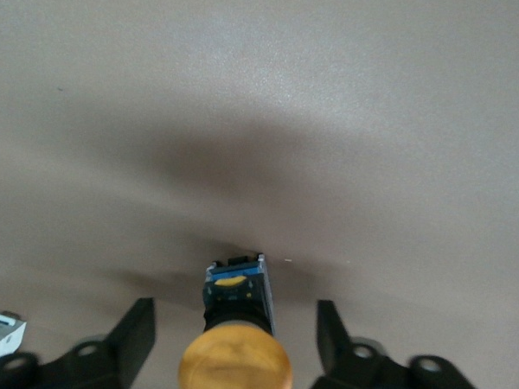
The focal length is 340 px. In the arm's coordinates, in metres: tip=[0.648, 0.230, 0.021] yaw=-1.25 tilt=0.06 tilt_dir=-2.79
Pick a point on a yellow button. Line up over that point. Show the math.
Yellow button: pixel (236, 359)
Where the gripper would land: (241, 290)
Offset right in the image ~ 0.002 m
Offset up in the image ~ 0.015 m (measured parallel to the ground, though from here the point appears below the landing spot)
Image right, in the arm's axes = (cos(yaw), sin(yaw)) = (cos(-1.25), sin(-1.25)) = (0.315, -0.949)
Image up, in the arm's axes = (-sin(yaw), cos(yaw)) = (0.949, 0.315)
Move = offset right * image right + offset up * image up = 0.002 * (0.315, -0.949) + 0.015 * (0.949, 0.315) = (0.015, 0.003) m
Goal = tip + move = (0.648, 0.230) + (0.015, 0.003) = (0.663, 0.233) m
Distance to move = sqrt(0.015**2 + 0.003**2) = 0.015 m
Lined up already (within 0.02 m)? 0.015 < 0.02, so yes
